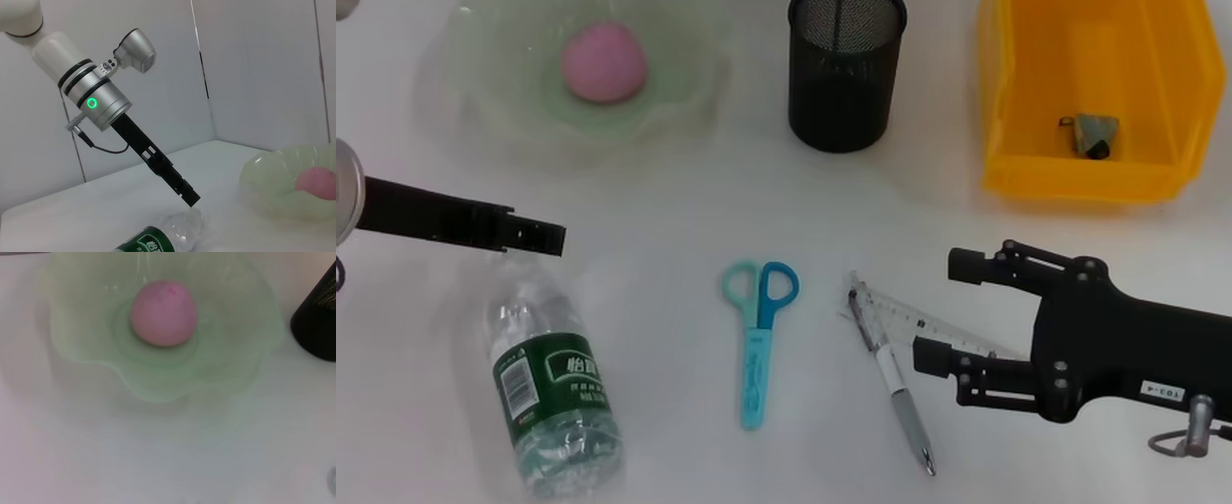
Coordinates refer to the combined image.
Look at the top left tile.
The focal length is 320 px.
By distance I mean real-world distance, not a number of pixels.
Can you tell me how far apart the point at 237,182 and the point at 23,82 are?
53.4cm

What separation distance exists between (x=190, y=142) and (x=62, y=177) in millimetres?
369

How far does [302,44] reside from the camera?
0.616 metres

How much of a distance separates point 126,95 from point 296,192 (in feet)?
1.785

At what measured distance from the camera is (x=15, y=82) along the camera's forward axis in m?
0.754

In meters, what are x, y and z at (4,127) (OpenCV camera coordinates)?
(-0.379, 0.003, 0.759)

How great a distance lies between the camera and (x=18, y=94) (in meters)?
0.761

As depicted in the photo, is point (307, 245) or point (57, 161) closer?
point (307, 245)

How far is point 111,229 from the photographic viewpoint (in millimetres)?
552

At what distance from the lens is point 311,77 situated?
61.8 centimetres

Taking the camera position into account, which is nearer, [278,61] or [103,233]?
[103,233]

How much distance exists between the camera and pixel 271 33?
67.5 cm

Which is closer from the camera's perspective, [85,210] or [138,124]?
[85,210]

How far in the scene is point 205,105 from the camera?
96.0 centimetres

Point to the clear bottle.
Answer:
[158,241]

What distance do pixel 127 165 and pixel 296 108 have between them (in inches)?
18.11

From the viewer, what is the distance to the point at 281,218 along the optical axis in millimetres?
477

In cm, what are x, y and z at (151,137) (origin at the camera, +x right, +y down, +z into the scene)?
(-4.7, 3.3, 90.8)
